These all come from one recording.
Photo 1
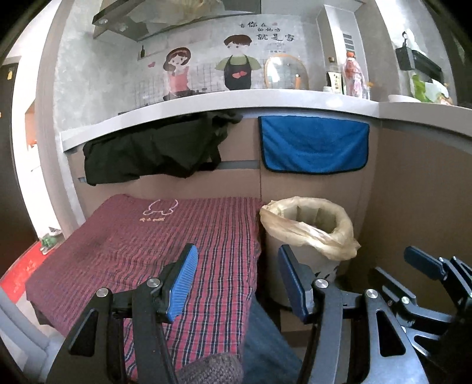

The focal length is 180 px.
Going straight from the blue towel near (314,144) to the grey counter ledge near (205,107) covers 33 centimetres.
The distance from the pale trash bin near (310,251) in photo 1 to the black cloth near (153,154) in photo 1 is 52 centimetres.
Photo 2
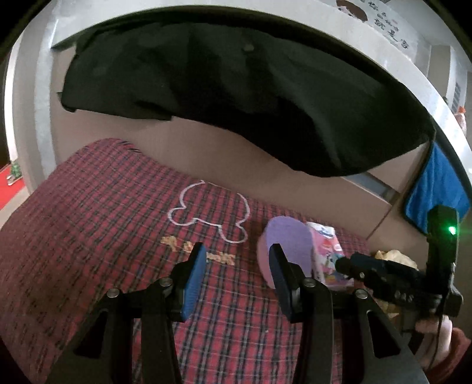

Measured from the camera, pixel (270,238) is 20 centimetres away.
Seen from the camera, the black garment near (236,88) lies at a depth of 19 centimetres.
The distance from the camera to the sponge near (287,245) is 20 centimetres.
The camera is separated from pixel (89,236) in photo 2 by 16 centimetres.
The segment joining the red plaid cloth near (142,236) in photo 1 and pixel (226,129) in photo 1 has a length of 36 centimetres.
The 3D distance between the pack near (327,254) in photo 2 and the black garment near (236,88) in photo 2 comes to 24 centimetres.
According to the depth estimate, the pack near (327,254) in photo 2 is 21 centimetres from the camera.
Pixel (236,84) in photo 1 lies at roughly 91 centimetres from the camera.
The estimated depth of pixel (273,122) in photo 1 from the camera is 47 centimetres.
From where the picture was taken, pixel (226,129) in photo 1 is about 46 centimetres away.
